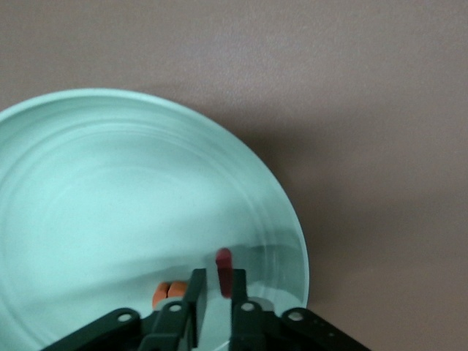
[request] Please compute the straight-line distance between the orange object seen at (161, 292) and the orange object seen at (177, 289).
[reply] ~1.0 cm
